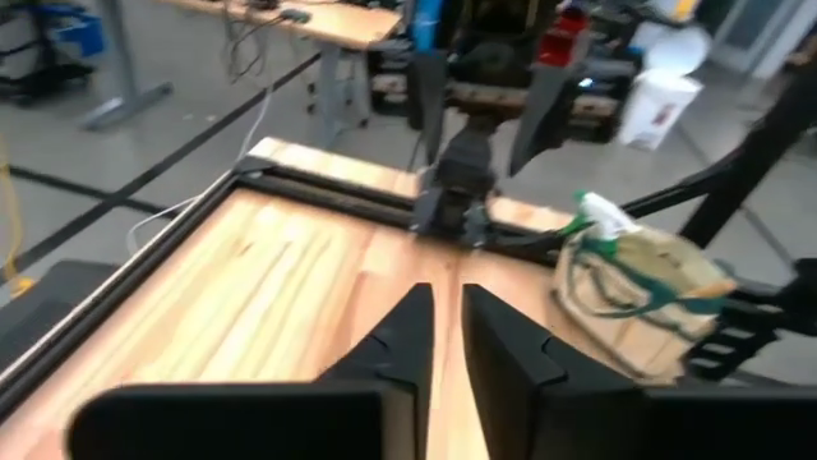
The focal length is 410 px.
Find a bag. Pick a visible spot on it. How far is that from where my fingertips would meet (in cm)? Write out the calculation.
Where the fingertips would meet: at (450, 306), depth ≈ 11.0 cm
Bag: at (642, 295), depth ≈ 48.4 cm
Ahead = object depth − fingertip depth = 48.4 − 11.0 = 37.4 cm
Right of the fingertips ≈ 26.2 cm
Down from the fingertips ≈ 5.4 cm
Distance = √(ahead² + right² + down²) = √(37.4² + 26.2² + 5.4²) = 46.0 cm
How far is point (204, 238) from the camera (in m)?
0.59
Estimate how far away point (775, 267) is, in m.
2.49
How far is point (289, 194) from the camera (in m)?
0.69
